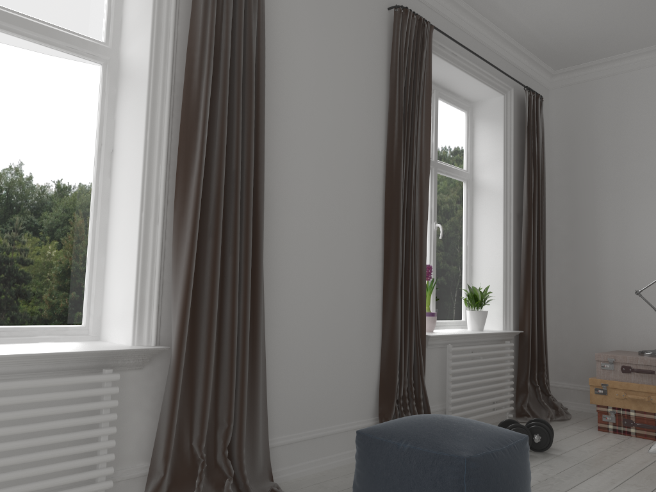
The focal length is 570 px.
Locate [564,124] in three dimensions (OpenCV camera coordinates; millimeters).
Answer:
(2158, -1107, 5179)

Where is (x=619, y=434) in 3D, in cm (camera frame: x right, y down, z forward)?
(205, 132, 400)

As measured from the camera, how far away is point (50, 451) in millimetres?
1901

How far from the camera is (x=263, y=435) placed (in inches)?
102

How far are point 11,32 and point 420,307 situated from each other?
2542 millimetres

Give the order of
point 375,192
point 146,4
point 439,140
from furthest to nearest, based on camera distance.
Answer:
point 439,140, point 375,192, point 146,4

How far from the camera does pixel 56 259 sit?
7.83 feet

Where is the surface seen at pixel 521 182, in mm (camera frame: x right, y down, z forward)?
(1640, -534, 4809)

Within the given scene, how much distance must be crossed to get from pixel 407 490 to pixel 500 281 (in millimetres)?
2850

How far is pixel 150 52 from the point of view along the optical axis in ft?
7.82

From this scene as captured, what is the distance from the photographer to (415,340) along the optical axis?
3459 millimetres

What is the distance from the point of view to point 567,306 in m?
5.02

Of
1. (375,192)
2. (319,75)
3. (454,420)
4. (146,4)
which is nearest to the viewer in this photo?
(454,420)

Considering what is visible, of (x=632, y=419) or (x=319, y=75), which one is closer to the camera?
(x=319, y=75)

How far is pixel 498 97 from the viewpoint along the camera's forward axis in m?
4.75

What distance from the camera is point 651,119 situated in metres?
4.68

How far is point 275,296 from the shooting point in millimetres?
2782

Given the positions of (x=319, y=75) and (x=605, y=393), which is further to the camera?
(x=605, y=393)

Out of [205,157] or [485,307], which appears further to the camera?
[485,307]

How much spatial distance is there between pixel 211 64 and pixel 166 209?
64cm

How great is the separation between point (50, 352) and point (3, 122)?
0.97 m

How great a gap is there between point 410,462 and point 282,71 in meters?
1.93

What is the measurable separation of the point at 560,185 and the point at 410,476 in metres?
3.87
